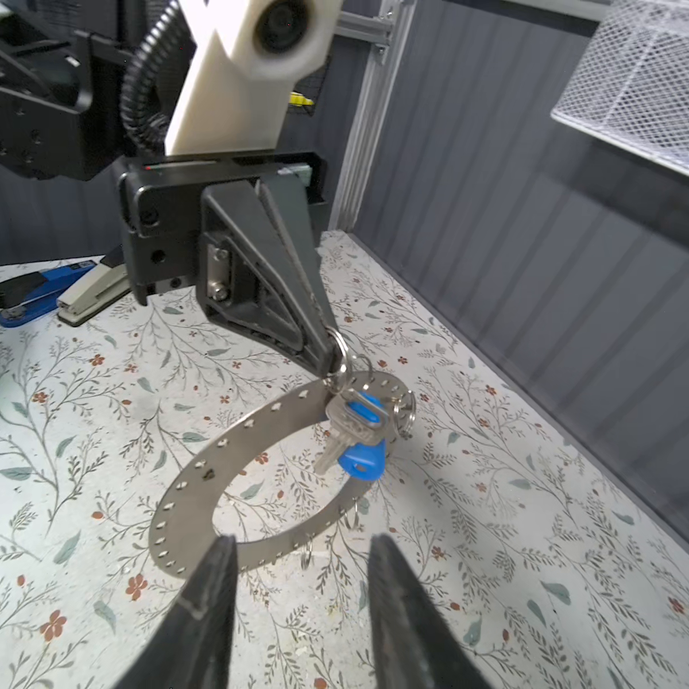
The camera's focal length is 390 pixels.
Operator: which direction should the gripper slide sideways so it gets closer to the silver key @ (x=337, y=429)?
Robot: Right.
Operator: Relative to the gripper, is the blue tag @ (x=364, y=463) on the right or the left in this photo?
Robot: Right.
